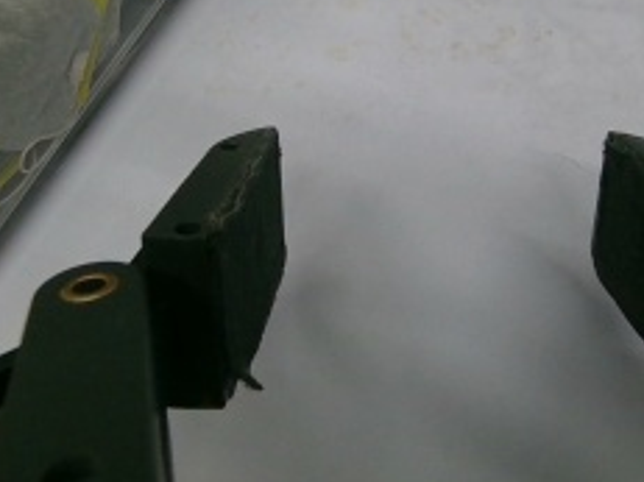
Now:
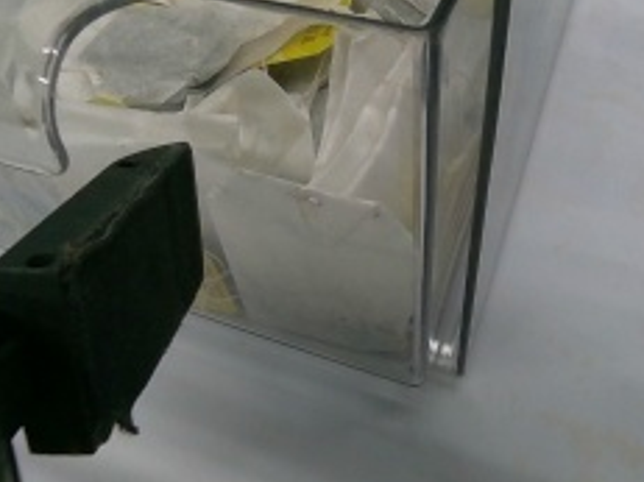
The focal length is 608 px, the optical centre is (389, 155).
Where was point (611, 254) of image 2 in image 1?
out of view
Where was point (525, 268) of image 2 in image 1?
out of view
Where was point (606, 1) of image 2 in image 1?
out of view
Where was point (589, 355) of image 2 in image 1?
out of view
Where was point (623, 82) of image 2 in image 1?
out of view
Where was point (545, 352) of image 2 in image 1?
out of view
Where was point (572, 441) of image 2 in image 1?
out of view
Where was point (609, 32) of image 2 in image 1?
out of view
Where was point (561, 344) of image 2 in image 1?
out of view
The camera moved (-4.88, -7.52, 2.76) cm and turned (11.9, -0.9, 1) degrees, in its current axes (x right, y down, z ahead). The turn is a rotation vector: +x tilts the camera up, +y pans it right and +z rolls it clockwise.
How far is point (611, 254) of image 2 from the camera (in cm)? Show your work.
In image 1: out of view, so can't triangulate
Depth by eye ≈ 16.6 cm
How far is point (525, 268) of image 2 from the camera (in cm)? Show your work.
In image 1: out of view, so can't triangulate
Depth by eye ≈ 16.5 cm
